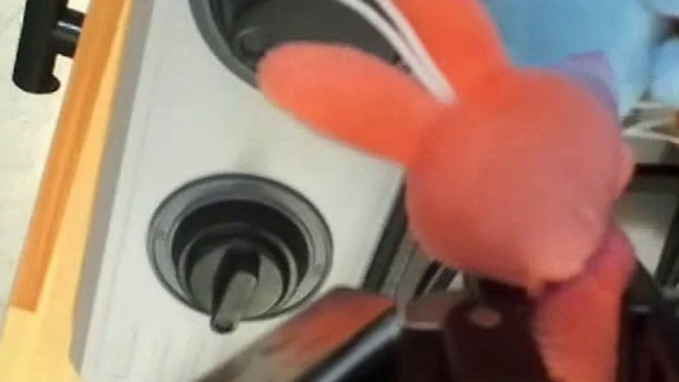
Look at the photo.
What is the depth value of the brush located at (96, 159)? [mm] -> No brush in view, so I can't say.
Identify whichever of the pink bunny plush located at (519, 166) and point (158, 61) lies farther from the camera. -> Looks like point (158, 61).
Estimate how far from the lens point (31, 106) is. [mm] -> 893 millimetres.
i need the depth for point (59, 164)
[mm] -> Estimated at 262 millimetres.
